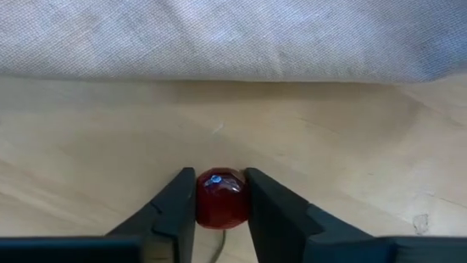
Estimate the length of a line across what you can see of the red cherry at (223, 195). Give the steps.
Actual size ≈ 2.1 cm
Edge pixels: (223, 168), (223, 228)
Size in the image = 228 - 168 = 60 px
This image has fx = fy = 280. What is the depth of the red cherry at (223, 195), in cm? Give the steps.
Distance from the camera = focal length · actual size / size in the image = 280 · 2.1 / 60 = 9.8 cm
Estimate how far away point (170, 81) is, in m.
0.098
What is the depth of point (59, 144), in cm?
10.3
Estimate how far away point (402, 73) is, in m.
0.086
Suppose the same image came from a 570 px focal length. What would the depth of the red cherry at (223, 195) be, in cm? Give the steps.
Distance from the camera = focal length · actual size / size in the image = 570 · 2.1 / 60 = 19.9 cm
